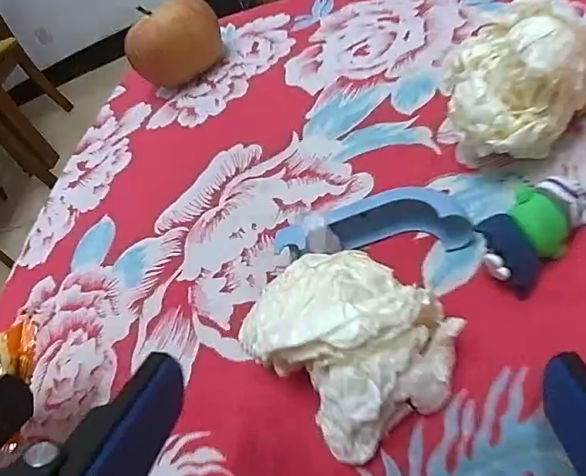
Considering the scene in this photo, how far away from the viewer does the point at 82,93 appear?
1970mm

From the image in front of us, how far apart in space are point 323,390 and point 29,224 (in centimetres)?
164.0

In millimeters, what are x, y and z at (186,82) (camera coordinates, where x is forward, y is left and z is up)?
(329, 81, 112)

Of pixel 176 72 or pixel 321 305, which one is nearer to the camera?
pixel 321 305

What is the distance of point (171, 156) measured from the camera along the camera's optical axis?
11.14 inches

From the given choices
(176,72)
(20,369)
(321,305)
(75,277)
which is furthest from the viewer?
(176,72)

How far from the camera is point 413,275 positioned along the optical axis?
17.0 centimetres

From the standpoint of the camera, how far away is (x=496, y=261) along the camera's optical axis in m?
0.142

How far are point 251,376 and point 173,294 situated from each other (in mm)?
62

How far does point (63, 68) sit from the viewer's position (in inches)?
82.81

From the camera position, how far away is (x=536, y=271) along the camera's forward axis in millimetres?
143

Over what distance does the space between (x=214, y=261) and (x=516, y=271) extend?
130mm

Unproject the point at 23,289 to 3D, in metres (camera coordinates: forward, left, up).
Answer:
(0.268, 0.174, -0.033)

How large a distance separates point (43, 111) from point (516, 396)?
8.052 ft

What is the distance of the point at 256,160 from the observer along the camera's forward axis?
24.7 cm

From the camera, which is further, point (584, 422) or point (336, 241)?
point (336, 241)

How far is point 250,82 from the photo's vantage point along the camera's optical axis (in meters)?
0.303

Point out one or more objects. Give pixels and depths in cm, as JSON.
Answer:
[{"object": "crumpled white tissue", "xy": [358, 339], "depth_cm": 12.0}, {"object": "green toy", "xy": [543, 220], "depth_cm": 14.0}, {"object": "apple", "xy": [173, 42], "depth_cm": 30.0}]
